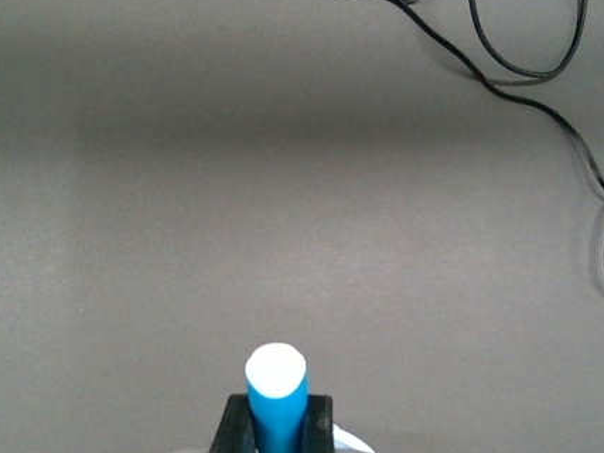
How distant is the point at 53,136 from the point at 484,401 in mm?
355

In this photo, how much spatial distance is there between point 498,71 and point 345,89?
125 millimetres

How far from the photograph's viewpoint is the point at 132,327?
36.3 cm

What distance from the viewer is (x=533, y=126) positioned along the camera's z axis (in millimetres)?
428

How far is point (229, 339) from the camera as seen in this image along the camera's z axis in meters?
0.367

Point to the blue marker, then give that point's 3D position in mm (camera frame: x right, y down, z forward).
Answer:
(276, 446), at (-7, 58, 143)

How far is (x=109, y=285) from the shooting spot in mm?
368

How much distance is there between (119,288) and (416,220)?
21.4 centimetres

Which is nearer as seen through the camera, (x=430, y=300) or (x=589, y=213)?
(x=430, y=300)

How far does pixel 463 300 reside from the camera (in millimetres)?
389

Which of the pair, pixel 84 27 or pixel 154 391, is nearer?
pixel 154 391

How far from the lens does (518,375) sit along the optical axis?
380 mm

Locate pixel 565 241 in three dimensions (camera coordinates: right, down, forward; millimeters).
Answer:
(197, 11, 408)

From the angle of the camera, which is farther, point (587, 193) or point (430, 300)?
point (587, 193)

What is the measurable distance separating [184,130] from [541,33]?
29.8 cm

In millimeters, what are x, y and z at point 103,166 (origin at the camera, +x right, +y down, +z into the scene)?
(-140, -42, 388)

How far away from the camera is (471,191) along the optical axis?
410 millimetres

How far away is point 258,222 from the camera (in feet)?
1.275
